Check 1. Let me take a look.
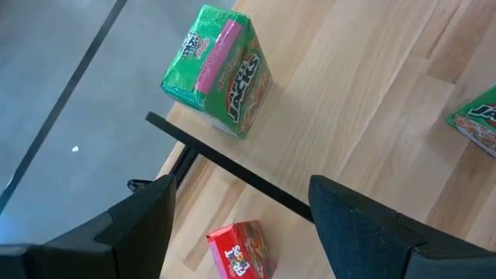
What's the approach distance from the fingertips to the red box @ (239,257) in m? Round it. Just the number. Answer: 0.15
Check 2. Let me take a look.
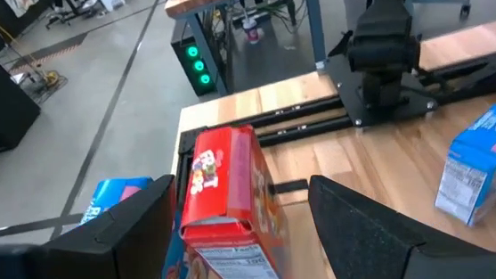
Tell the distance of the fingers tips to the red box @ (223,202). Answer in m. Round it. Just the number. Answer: 0.04
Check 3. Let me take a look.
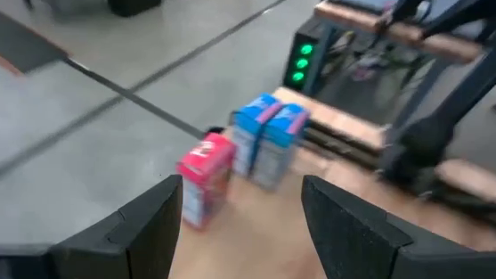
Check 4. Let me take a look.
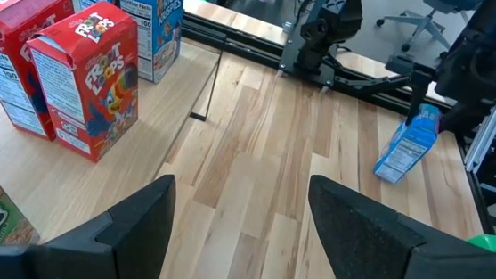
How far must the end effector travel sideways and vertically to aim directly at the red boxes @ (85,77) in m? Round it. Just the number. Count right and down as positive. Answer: (-0.11, -0.03)
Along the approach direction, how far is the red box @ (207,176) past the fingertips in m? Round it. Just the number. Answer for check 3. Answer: 0.20
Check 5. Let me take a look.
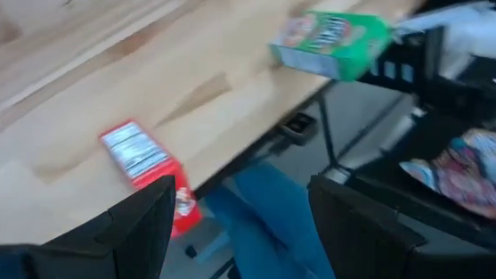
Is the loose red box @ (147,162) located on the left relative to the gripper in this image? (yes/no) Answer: yes
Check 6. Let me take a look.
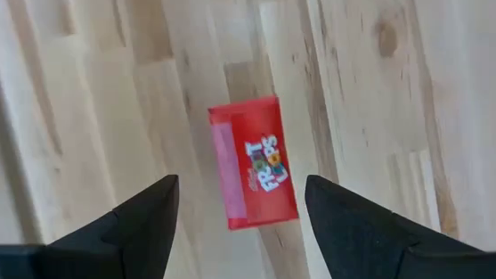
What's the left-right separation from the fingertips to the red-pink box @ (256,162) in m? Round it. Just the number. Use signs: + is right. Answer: +0.01
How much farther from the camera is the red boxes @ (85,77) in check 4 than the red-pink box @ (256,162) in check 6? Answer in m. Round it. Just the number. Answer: 0.05
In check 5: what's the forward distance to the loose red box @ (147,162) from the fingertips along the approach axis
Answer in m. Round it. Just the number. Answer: 0.13
